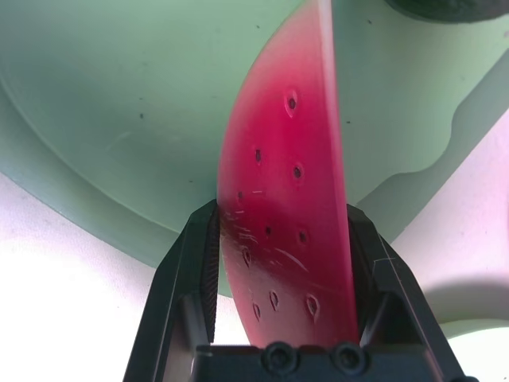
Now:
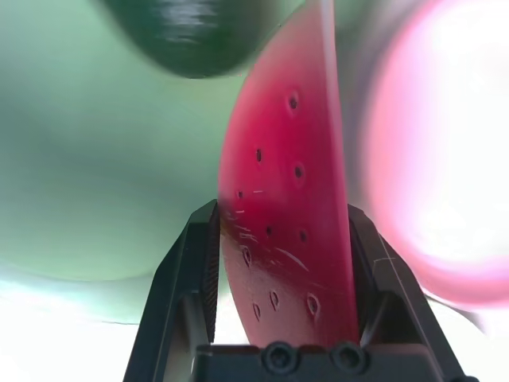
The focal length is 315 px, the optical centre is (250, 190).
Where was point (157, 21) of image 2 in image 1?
out of view
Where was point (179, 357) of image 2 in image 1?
on the gripper
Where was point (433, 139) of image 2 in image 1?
out of view
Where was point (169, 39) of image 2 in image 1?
out of view
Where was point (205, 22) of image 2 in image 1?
out of view
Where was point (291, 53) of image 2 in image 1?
moved
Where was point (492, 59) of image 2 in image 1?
out of view
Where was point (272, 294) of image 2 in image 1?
on the gripper
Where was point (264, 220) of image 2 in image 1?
on the gripper
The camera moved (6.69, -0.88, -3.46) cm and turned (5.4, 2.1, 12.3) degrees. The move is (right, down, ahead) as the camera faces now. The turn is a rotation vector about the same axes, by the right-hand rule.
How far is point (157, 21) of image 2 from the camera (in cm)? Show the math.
Same point in image 1: out of view, so can't triangulate
Estimated depth ≈ 15.2 cm
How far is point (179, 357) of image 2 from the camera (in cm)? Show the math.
Same point in image 1: it moves with the camera, so can't triangulate
Estimated depth ≈ 7.0 cm
